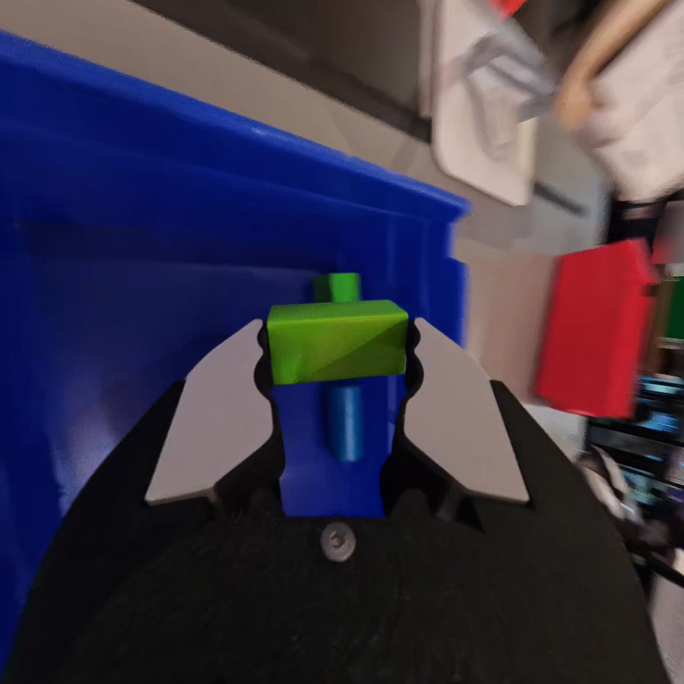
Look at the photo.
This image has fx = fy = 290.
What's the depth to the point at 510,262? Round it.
Roughly 42 cm from the viewpoint.
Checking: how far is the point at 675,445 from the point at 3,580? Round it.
Around 430 cm, point to point.
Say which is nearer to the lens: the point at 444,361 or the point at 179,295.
Pretty sure it's the point at 444,361.
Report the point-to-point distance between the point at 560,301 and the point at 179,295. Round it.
Approximately 60 cm.
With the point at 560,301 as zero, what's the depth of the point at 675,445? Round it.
It's 221 cm farther away.
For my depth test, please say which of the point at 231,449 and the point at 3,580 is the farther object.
I'd go with the point at 3,580.
